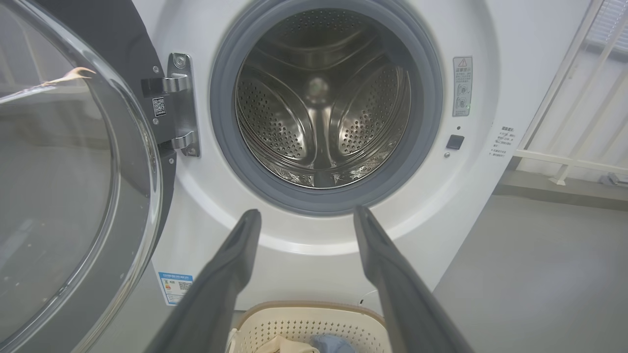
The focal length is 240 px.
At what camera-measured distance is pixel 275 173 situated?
397 millimetres

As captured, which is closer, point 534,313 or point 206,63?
point 206,63

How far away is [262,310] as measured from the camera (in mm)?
423

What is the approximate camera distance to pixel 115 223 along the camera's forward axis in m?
0.209

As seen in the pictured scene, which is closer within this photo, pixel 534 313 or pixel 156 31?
pixel 156 31

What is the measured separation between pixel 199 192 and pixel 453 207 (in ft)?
1.338

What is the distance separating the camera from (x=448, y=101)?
0.325 meters

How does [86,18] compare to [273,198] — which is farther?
[273,198]

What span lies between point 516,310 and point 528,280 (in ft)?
0.517

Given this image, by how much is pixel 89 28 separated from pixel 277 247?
1.222 feet

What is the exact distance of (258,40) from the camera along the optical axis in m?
0.282

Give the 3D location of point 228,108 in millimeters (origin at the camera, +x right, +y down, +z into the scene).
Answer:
(-111, -83, 318)

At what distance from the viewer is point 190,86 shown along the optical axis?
0.297 meters

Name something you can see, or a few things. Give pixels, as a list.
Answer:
- drum [319,108]

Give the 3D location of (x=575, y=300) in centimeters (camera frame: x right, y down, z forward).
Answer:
(77.3, 38.1, 66.5)

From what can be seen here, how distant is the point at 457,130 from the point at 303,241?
0.309 metres

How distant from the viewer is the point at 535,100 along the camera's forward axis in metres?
0.310

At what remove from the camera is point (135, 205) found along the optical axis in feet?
0.662
